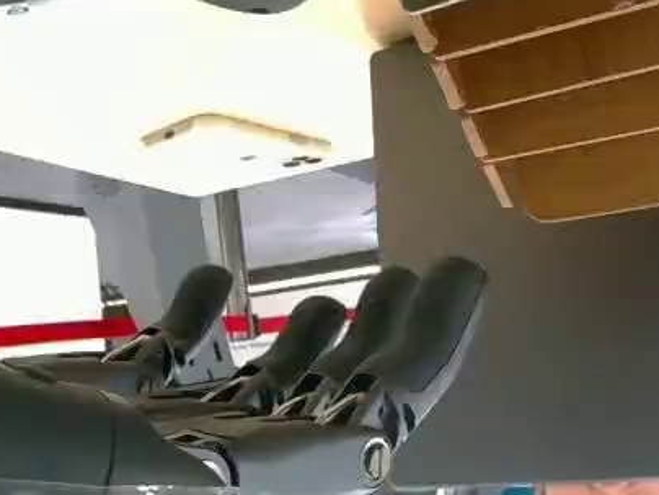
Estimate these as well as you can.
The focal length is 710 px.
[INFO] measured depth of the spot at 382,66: 0.391 m
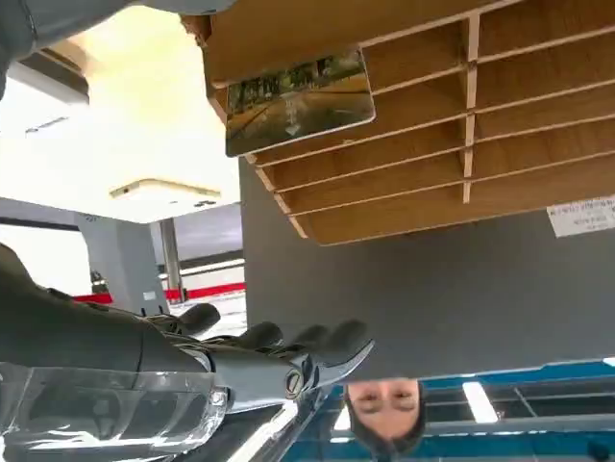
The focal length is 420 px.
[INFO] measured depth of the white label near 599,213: 0.326 m
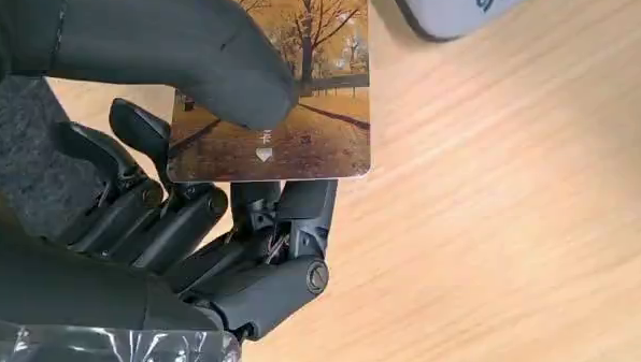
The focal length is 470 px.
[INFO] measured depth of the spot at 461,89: 0.241 m
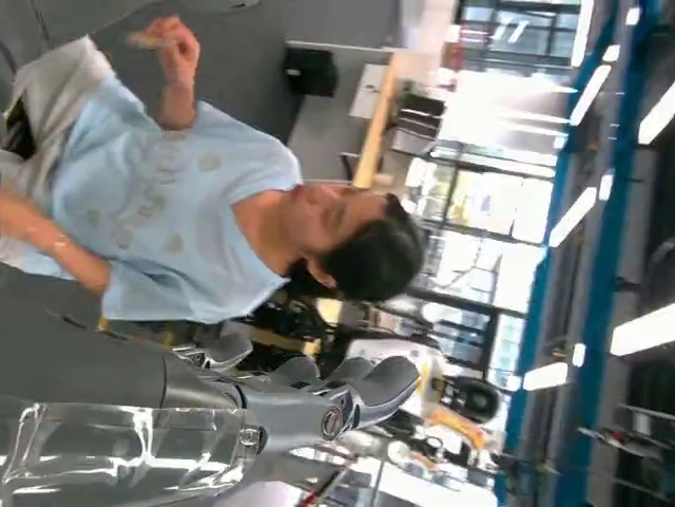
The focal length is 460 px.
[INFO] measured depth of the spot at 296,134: 3.252 m
